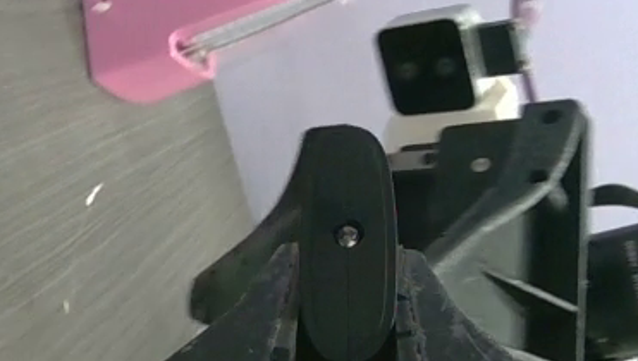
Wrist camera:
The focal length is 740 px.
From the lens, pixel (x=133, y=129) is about 24.2 in away.
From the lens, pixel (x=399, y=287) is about 4.6 in away.
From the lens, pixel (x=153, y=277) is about 23.6 in away.
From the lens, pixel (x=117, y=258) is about 21.8 in away.
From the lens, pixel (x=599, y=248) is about 12.6 in away.
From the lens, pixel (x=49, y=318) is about 18.3 in away.
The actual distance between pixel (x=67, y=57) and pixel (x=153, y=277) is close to 7.2 in.
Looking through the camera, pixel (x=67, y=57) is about 21.4 in away.
